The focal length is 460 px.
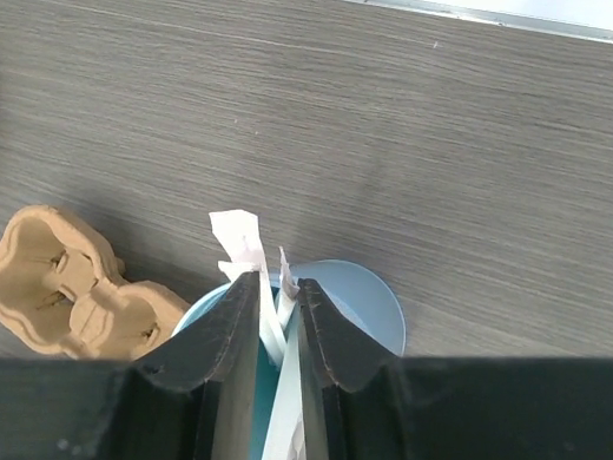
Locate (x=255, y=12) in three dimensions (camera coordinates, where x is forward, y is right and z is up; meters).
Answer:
(0.366, -0.041, 0.173)

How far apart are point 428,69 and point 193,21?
0.642 ft

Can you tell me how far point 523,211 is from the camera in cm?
31.7

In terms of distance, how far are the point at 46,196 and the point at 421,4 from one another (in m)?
0.361

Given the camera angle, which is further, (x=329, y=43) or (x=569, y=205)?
(x=329, y=43)

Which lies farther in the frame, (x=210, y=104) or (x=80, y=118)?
(x=80, y=118)

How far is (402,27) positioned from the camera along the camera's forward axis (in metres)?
0.338

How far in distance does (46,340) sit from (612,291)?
40.7 cm

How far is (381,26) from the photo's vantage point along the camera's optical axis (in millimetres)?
341

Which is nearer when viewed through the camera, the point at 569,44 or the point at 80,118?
the point at 569,44

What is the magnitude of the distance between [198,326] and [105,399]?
0.064 meters

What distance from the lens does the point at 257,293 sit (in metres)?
0.138

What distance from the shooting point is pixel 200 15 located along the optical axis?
1.241 ft

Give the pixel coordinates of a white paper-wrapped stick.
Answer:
(284, 387)

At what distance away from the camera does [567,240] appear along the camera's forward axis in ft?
1.018

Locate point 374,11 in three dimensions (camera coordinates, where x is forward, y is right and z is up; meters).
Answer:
(0.342, 0.050, 0.161)

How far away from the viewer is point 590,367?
3.6 cm

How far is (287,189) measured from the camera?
1.177 feet
